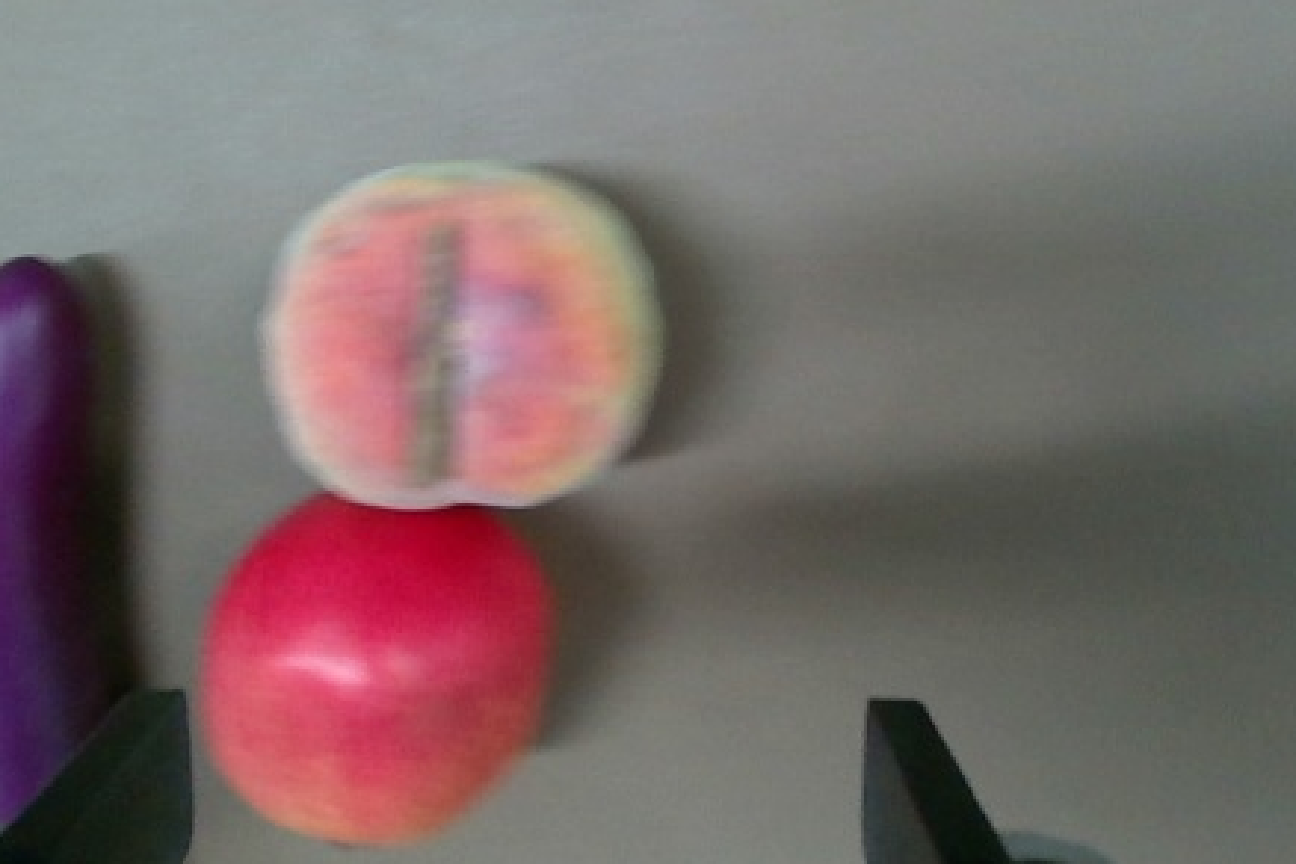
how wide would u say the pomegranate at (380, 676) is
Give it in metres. Approx. 0.075 metres.
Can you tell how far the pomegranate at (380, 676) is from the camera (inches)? Approx. 9.0 inches.
